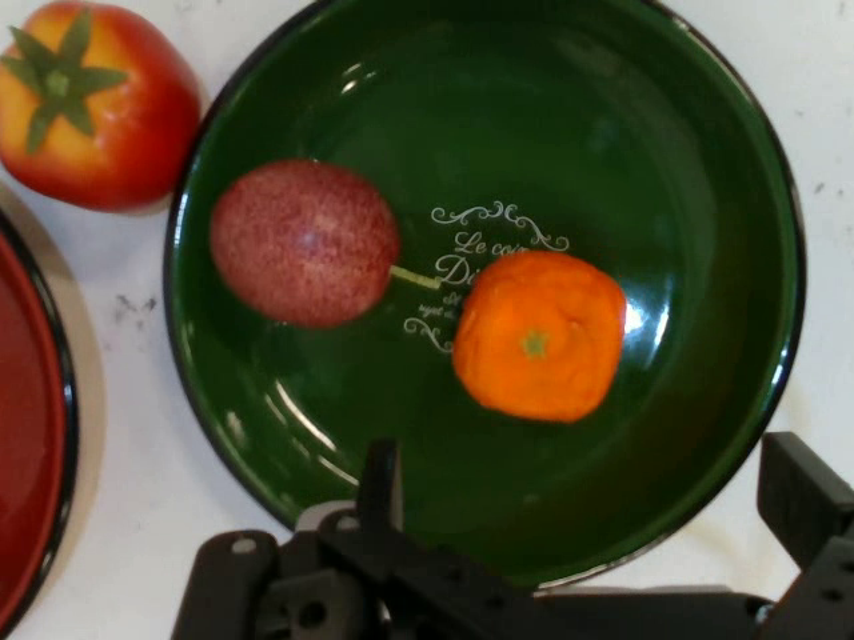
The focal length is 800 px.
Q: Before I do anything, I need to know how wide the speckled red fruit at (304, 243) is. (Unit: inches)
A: about 2.5 in
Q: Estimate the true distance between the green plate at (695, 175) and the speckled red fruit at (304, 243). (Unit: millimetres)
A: about 147 mm
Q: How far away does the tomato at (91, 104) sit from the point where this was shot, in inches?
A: about 10.8 in
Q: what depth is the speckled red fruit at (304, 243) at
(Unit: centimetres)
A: about 26.7 cm
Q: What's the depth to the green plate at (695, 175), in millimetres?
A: about 301 mm
